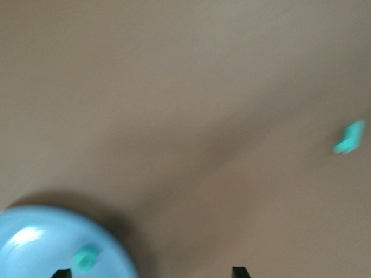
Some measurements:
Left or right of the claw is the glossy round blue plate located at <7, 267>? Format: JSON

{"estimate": "left"}

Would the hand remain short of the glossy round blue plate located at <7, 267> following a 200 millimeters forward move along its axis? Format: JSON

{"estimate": false}

